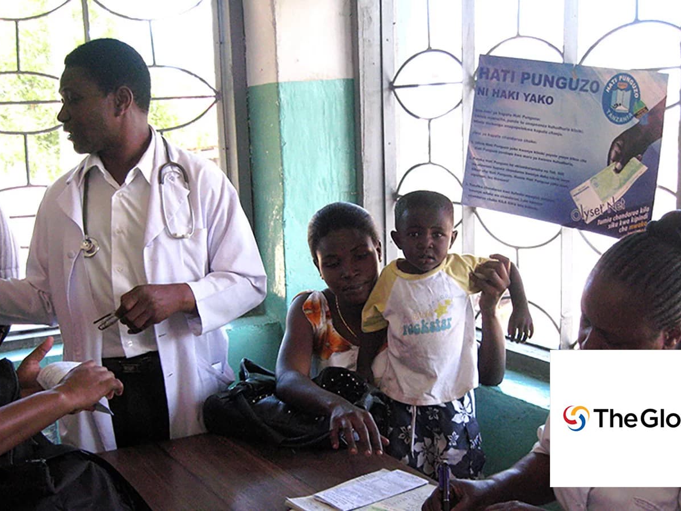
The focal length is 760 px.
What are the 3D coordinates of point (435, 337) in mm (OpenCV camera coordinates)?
(259, 223, 2071)

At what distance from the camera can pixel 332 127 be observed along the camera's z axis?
3.20m

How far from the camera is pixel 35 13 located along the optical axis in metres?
3.03

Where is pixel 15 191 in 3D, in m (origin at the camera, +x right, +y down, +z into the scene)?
(-1.30, -0.25, 3.09)

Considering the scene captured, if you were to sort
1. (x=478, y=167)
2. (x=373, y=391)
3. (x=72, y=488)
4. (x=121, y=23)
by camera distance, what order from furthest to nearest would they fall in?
(x=121, y=23) → (x=478, y=167) → (x=373, y=391) → (x=72, y=488)

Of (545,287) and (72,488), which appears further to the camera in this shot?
(545,287)

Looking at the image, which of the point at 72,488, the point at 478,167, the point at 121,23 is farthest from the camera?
the point at 121,23

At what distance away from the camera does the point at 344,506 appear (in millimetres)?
1514

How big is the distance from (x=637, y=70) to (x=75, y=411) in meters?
1.70

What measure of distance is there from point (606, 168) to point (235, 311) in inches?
45.5

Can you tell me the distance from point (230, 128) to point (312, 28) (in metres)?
0.59

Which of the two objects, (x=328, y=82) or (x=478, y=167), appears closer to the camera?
(x=478, y=167)

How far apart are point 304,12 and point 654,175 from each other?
1.62 m

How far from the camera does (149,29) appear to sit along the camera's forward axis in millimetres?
3180

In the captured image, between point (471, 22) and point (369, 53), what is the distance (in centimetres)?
55

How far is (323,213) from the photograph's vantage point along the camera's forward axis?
7.55 feet

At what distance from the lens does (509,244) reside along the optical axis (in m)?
2.72

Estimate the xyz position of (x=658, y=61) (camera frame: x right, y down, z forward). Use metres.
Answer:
(0.89, -0.55, 2.12)

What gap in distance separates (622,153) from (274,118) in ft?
4.80

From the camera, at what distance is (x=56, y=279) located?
2196mm

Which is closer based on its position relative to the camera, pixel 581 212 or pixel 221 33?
pixel 581 212

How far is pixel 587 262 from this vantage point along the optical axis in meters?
2.46

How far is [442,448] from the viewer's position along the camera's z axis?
82.2 inches
